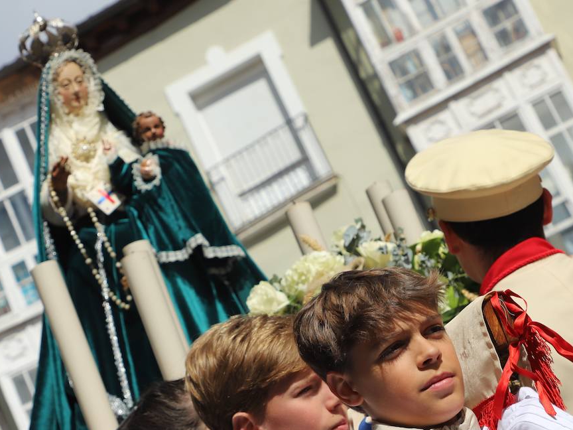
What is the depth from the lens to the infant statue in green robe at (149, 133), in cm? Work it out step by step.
Edge pixels: (145, 112), (153, 179)
Physical span across the view ≈ 34.7 cm
Apparent span = √((153 − 145)² + (179 − 112)²) = 67 px
Focal length ≈ 980 px
Distance from the camera = focal length × physical span / apparent span = 980 × 34.7 / 67 = 507.6 cm
